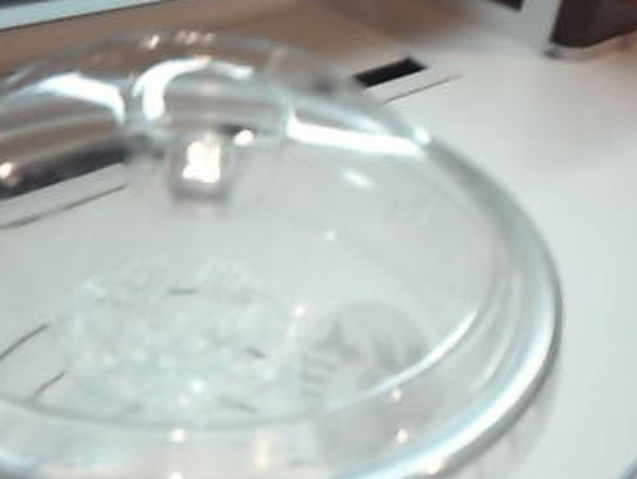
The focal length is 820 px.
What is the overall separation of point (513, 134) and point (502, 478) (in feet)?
0.69

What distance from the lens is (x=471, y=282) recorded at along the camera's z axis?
28.0 cm

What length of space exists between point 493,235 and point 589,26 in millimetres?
204

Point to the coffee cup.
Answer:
[170,389]

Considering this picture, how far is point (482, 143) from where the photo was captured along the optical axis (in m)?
0.38

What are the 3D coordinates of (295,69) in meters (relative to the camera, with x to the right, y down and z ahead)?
(-0.011, -0.082, 0.405)

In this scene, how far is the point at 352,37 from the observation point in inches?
18.28

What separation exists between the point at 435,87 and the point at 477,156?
0.227 ft

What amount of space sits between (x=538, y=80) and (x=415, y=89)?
0.07 meters

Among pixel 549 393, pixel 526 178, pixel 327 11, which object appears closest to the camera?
pixel 549 393

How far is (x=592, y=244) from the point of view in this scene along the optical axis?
1.034ft

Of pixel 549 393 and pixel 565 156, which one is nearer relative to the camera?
pixel 549 393

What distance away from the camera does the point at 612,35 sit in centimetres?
48.2

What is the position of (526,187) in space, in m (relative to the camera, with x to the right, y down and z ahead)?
(0.087, -0.022, 0.347)

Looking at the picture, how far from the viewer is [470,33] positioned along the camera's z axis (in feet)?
1.60

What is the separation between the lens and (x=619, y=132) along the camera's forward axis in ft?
1.32

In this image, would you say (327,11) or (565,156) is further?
(327,11)

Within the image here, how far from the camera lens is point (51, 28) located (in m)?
0.43
